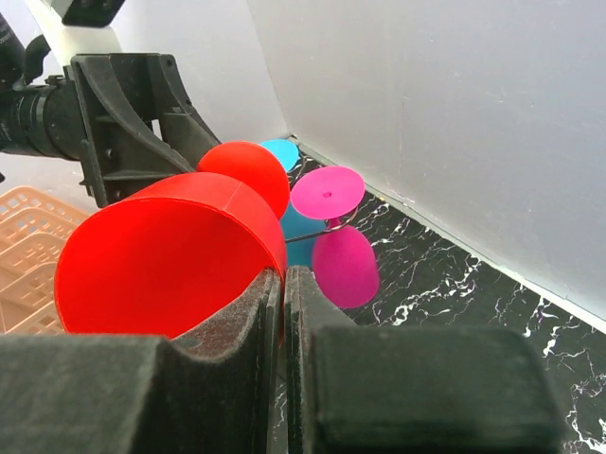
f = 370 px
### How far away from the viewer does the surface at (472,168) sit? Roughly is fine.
It's about 60 centimeters away.

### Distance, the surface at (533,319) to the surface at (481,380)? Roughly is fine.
It's about 66 centimeters.

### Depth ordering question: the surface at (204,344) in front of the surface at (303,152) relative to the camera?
Yep

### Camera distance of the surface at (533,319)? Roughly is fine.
Roughly 58 centimeters.

